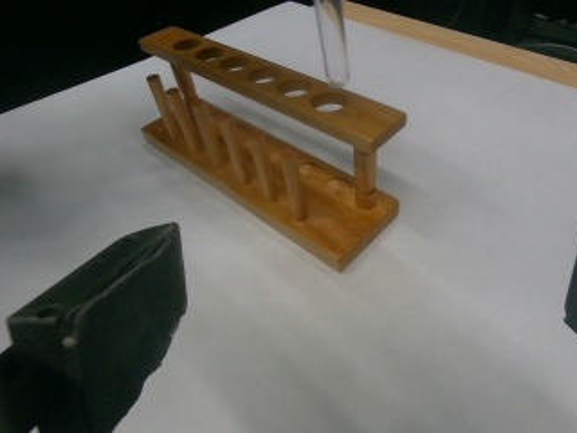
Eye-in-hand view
[request] Measure the width of the wooden rack from the image. I need it in cm.
[reply] ~10.2 centimeters.
[request] How far from the camera would you say the wooden rack is? I need it in cm.
[reply] ~27.9 centimeters.
